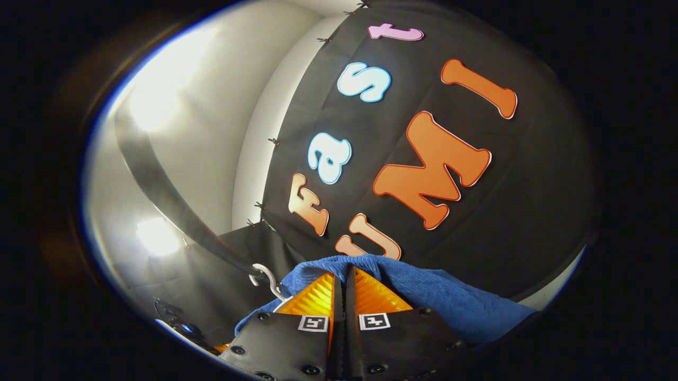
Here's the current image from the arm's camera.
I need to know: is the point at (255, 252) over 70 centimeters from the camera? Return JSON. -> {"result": true}
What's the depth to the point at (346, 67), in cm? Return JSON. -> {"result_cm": 56.1}
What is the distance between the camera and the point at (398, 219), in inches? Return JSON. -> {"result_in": 25.4}
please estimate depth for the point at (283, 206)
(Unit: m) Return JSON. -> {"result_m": 0.985}
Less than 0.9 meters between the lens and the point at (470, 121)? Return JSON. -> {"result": true}
